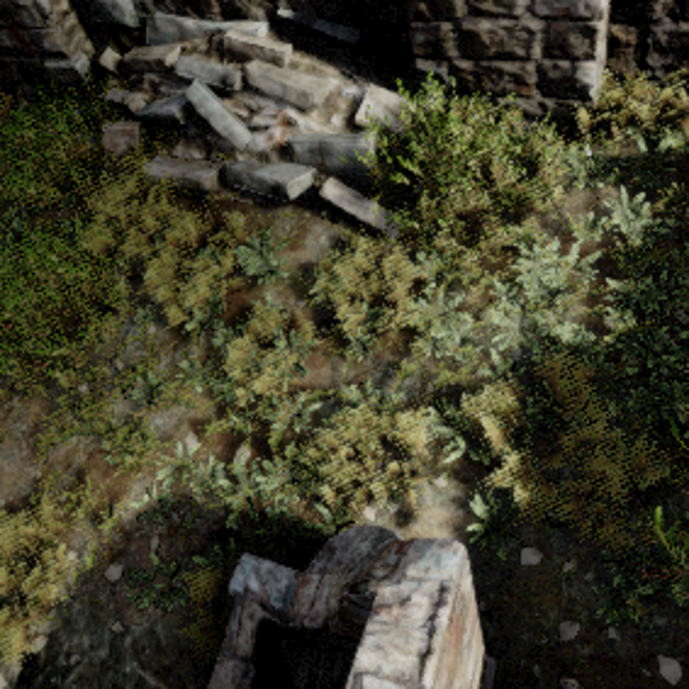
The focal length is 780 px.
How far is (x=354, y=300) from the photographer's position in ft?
18.5

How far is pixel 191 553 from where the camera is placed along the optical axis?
5.11 meters

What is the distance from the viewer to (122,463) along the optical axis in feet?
17.5

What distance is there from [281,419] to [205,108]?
2682 millimetres

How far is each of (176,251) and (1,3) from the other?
3.07 m

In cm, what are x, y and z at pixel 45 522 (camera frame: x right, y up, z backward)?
(-202, -118, -518)

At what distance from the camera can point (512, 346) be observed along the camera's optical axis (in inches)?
206

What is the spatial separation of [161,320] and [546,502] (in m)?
2.99

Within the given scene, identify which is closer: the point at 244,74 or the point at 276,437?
the point at 276,437

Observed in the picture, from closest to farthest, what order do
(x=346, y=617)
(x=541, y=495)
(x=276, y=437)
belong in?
(x=346, y=617)
(x=541, y=495)
(x=276, y=437)

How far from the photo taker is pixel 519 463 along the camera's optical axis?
485cm

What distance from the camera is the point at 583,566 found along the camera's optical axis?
4.69m

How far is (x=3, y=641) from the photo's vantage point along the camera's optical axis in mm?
4800

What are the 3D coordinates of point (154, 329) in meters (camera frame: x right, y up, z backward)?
(-1.49, 0.12, -5.92)

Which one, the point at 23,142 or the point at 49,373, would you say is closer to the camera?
the point at 49,373

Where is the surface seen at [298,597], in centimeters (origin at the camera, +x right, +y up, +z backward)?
(-28, -131, -435)

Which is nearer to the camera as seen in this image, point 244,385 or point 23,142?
point 244,385

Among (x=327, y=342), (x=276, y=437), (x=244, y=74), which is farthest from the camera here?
(x=244, y=74)

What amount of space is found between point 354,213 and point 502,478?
7.05 feet

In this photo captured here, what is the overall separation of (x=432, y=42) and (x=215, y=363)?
9.38ft

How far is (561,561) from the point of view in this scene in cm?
464

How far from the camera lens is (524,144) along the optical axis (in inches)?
232

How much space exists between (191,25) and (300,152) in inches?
66.4
